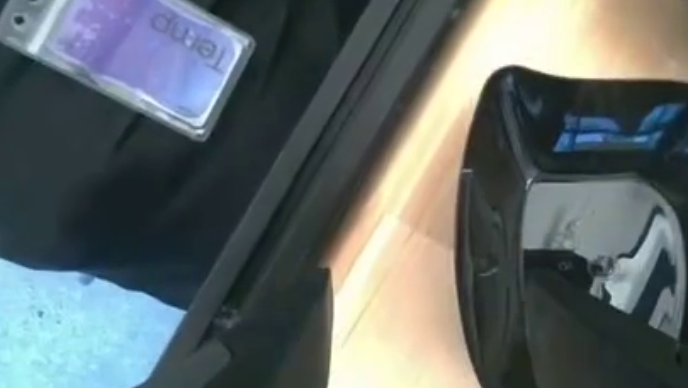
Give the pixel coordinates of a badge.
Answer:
[119,12]

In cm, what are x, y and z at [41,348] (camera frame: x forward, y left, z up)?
(81.8, 43.4, -22.2)

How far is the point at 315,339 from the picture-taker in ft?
0.285

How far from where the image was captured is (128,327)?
809 millimetres

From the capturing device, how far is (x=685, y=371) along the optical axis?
0.065 metres

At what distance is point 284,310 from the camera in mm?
86

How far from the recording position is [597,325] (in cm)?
8.1

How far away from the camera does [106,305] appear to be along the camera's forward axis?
812 mm

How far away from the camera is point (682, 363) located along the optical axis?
0.222 feet

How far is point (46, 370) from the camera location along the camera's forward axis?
32.14 inches

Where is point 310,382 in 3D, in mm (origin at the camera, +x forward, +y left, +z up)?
(85, 5, -29)
